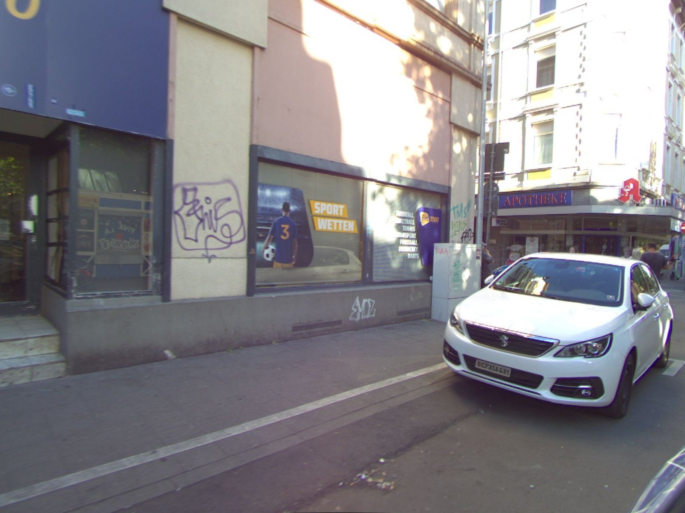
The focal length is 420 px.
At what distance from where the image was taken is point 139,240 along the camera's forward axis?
4976mm

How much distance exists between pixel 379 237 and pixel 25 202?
510cm

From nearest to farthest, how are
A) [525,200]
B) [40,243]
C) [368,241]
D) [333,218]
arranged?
[40,243], [333,218], [368,241], [525,200]

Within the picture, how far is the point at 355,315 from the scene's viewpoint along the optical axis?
6920 mm

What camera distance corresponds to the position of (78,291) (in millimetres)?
4491

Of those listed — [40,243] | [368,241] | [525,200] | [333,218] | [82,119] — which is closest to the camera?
[82,119]

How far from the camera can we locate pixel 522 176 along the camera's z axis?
20822mm

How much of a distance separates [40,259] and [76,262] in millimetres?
1058

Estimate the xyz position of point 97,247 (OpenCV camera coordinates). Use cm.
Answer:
(-271, -10, 468)

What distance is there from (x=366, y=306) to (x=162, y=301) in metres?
3.35

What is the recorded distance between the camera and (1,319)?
4.80 metres

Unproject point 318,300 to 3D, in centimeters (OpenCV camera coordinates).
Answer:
(-36, 63, 638)

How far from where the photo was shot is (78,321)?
4.21 metres

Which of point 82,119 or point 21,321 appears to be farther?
point 21,321

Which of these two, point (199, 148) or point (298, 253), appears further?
point (298, 253)

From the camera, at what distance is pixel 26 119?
5.03m

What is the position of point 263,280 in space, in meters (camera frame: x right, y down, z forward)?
(-1.10, 0.32, 5.89)

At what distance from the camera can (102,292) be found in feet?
14.6

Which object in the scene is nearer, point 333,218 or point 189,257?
point 189,257

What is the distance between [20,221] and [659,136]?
26.2 metres

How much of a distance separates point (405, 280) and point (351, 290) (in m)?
1.50

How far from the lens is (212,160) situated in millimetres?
5242

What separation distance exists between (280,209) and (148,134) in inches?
76.3
